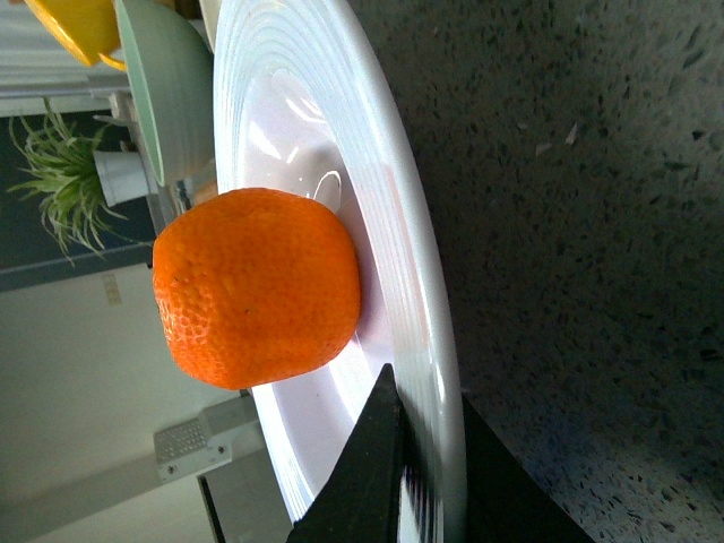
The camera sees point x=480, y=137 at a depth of 11.6 centimeters.
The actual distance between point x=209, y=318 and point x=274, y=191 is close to 4.9 centimeters.
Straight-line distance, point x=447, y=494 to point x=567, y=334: 5.6 centimeters.
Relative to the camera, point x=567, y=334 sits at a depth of 10.7 centimeters.
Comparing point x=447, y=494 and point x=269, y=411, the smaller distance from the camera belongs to point x=447, y=494.
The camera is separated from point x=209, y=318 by 12.7 centimeters.
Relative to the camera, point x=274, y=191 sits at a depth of 15.2 centimeters.
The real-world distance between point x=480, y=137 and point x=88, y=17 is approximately 36.7 centimeters.
